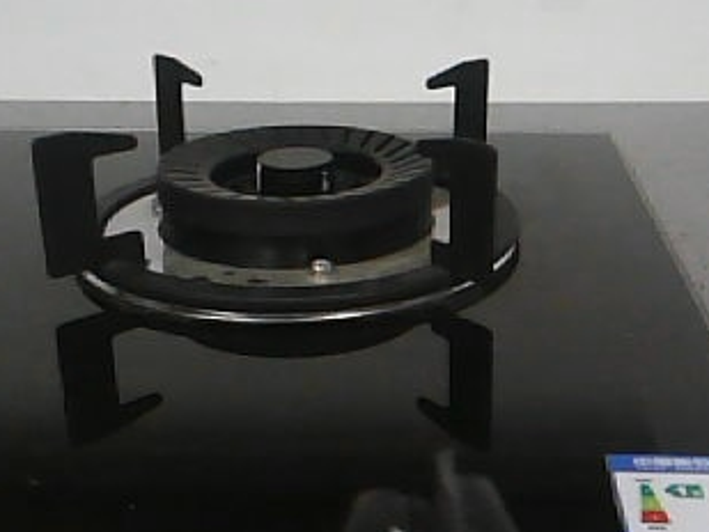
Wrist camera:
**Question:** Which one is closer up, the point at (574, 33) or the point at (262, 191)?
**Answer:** point at (262, 191)

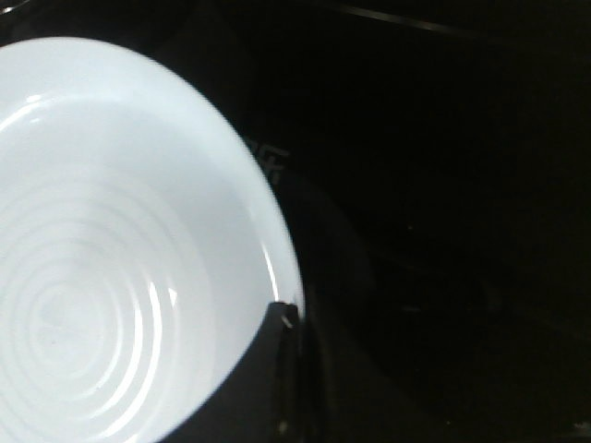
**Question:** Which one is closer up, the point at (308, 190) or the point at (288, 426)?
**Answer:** point at (288, 426)

